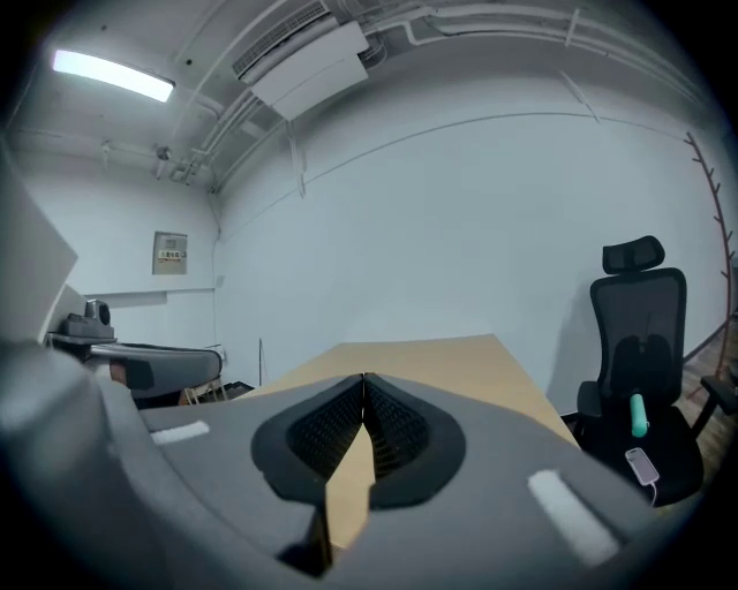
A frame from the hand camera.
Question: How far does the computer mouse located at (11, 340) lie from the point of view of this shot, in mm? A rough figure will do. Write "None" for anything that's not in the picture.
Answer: None

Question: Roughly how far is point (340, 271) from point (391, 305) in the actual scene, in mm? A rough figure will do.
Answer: 412 mm

